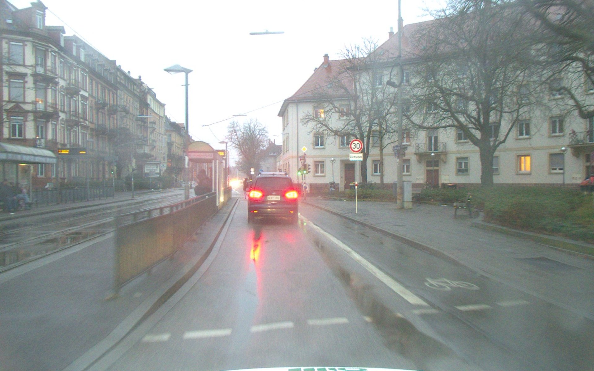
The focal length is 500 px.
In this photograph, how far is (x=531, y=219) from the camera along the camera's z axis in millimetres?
12665

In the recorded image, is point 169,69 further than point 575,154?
No

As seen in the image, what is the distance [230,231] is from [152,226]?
7.52m

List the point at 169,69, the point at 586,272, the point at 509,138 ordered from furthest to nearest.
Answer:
1. the point at 509,138
2. the point at 169,69
3. the point at 586,272

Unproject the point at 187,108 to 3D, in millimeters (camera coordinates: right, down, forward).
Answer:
(-2778, -1711, 12101)

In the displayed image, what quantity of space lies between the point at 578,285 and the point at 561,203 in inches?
291

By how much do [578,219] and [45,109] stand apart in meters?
53.7

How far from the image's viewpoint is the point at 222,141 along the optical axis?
35.4 metres

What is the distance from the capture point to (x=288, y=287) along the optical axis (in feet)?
24.1

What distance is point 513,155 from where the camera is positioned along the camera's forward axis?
45742mm

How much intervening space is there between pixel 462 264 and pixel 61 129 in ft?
188

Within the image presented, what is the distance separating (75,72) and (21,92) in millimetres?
11883

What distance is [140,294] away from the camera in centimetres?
638

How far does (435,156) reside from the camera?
168 ft

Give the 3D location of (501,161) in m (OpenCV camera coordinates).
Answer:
(18.61, -1.87, 46.48)

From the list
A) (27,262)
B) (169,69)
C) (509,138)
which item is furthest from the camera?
(509,138)

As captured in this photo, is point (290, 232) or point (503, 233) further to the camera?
point (290, 232)

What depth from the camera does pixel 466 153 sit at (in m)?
48.9

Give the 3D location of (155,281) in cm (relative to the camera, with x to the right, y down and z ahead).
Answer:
(-206, 133, 704)

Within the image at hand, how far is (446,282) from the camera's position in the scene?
798 centimetres

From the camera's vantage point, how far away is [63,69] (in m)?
58.4

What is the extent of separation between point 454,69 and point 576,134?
26.6 m

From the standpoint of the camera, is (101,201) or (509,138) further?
(509,138)
